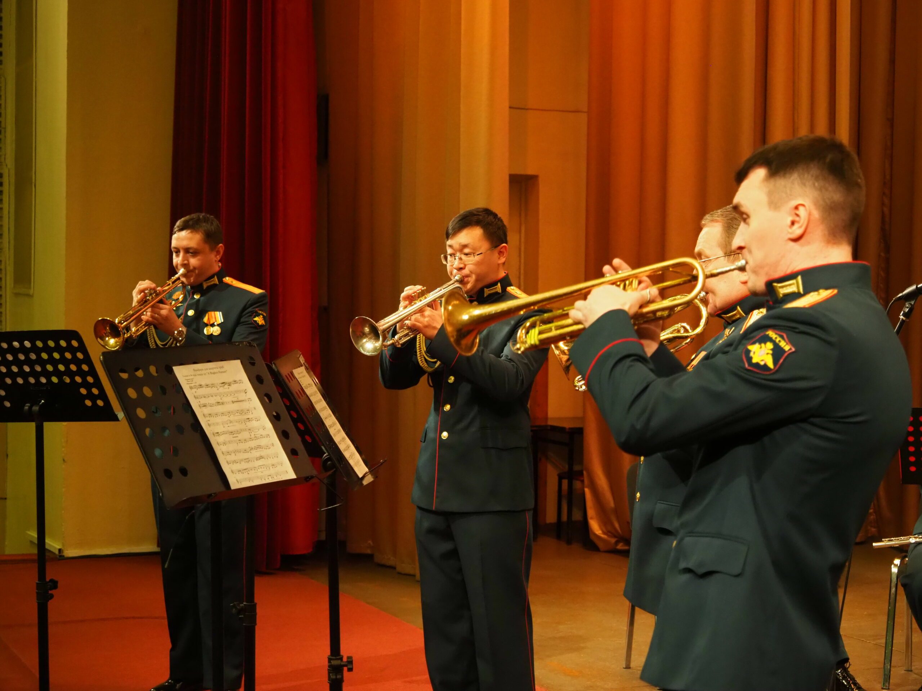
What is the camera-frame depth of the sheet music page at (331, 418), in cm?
272.7
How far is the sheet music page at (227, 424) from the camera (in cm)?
250.6
